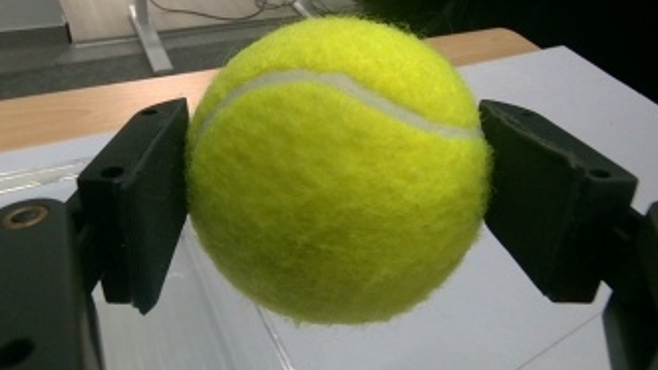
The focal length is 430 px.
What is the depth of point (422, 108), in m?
0.09
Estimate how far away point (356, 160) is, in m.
0.08
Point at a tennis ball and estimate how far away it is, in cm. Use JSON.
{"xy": [340, 156], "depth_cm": 8.0}
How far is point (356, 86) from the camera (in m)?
0.08
